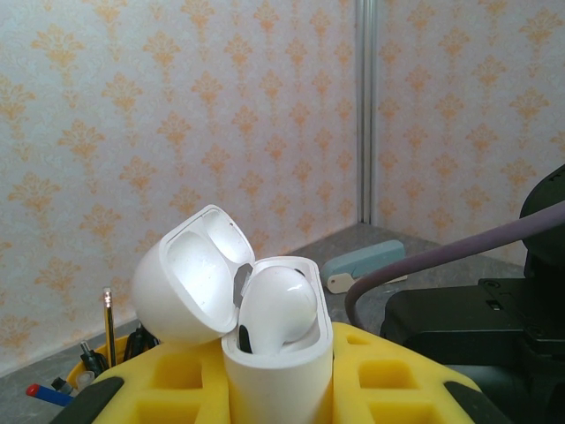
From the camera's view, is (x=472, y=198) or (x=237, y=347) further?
(x=472, y=198)

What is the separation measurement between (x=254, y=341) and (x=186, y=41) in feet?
1.967

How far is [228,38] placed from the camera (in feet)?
2.006

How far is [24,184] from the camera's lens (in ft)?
1.518

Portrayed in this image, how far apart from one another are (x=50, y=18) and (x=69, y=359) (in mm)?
457

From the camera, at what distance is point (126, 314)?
1.910ft

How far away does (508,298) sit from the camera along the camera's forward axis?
0.165m

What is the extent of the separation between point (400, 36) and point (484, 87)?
21.9 centimetres

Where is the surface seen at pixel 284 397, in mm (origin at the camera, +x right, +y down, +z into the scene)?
(1, 34, 63)

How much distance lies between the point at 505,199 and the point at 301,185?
0.413 meters

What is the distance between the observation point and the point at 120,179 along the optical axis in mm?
540

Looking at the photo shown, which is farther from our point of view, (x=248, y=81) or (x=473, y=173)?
(x=473, y=173)

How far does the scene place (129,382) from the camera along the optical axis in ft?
0.222

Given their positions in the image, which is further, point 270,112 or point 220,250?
point 270,112

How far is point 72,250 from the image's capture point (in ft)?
1.690

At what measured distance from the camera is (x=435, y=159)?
0.768 m

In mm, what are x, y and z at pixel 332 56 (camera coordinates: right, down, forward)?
(122, -351, 778)
